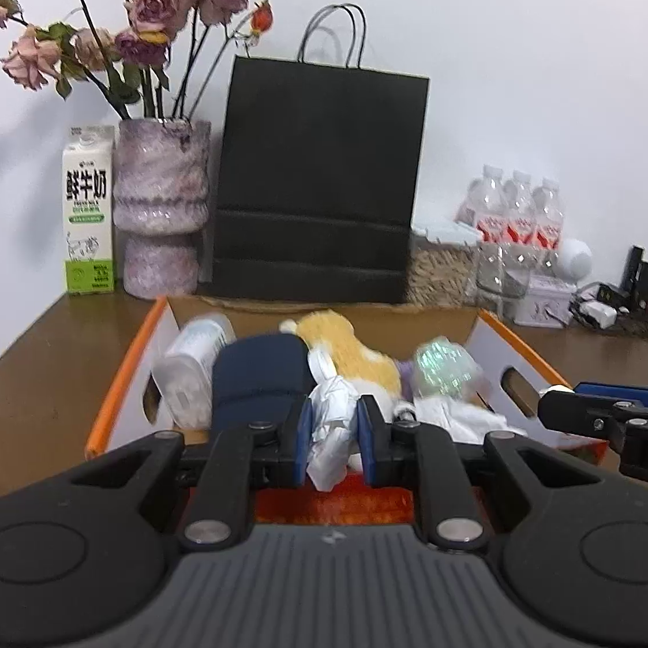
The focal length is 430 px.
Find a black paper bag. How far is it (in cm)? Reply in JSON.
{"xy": [318, 184], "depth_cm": 52.7}
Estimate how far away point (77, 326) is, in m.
0.45
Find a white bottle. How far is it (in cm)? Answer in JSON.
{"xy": [191, 369], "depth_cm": 29.6}
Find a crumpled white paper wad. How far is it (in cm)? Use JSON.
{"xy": [330, 433], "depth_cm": 13.1}
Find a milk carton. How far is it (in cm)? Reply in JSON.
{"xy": [88, 210], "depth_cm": 50.5}
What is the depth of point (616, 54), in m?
0.60
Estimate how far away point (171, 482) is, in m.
0.08
